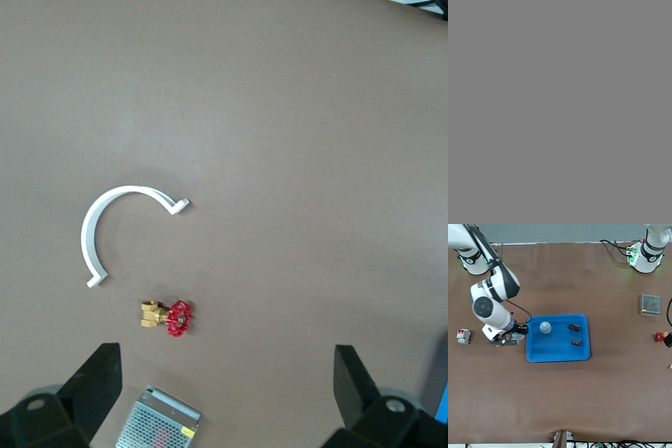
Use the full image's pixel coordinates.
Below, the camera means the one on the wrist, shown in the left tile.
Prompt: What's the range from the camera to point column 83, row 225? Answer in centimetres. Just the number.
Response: 55.4

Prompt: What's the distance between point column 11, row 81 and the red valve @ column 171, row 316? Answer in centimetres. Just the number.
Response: 44.5

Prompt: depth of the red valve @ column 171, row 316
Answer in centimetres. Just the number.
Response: 51.5

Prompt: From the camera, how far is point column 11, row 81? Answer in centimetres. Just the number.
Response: 59.0

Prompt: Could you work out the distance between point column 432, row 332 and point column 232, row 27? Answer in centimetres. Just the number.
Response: 52.0

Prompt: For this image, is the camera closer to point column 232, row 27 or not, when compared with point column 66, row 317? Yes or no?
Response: yes

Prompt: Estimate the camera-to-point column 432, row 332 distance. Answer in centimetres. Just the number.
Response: 48.8

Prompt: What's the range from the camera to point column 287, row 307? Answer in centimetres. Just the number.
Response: 52.7

